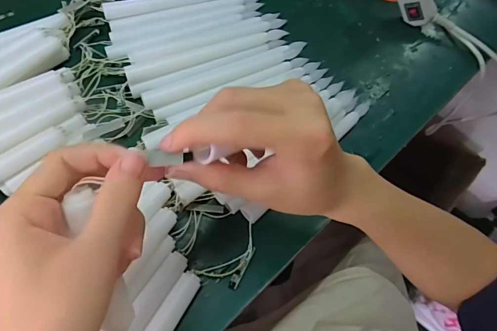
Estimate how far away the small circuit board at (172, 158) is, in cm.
18.9
